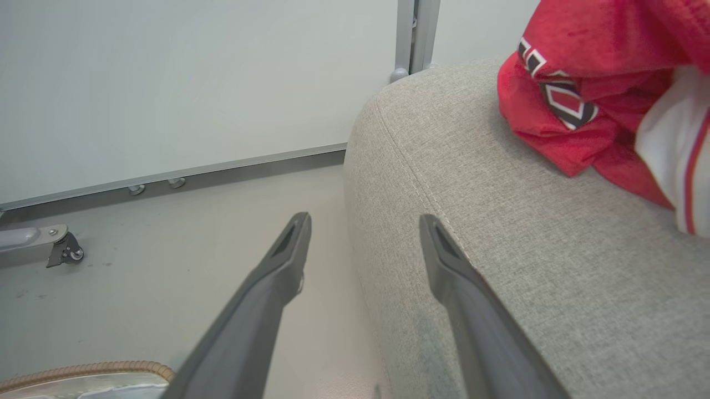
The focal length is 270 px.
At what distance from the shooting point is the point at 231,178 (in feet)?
2.285

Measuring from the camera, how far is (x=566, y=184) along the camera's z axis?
0.501 feet

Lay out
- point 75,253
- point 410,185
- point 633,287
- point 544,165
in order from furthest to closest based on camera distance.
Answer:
point 75,253 > point 410,185 > point 544,165 > point 633,287

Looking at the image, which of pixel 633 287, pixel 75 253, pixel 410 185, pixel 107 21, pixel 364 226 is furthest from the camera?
pixel 75 253

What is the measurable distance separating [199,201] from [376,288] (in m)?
0.573

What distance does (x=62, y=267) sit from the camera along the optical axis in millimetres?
538

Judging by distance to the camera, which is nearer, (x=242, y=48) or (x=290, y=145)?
(x=242, y=48)

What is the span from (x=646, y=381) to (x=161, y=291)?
2.051 feet

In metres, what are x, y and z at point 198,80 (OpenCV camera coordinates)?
(-0.283, -0.216, 0.485)

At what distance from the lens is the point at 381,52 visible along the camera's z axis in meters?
0.520

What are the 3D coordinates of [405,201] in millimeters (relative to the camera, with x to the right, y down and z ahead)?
(38, 3, 201)

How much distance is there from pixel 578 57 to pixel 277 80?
49.4 cm

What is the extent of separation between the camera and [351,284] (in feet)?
1.583

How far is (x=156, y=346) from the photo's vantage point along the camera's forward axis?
42.8cm

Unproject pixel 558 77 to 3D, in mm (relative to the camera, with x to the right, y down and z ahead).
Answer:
(105, -62, 135)

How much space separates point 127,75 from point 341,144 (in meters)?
0.423

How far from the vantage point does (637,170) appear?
5.31 inches

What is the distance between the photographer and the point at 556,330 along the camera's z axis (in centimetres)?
11.6

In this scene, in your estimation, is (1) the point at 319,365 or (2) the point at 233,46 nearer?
(1) the point at 319,365

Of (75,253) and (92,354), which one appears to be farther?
(75,253)

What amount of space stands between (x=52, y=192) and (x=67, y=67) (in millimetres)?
321

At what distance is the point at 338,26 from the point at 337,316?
49.9cm

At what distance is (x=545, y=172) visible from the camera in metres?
0.161
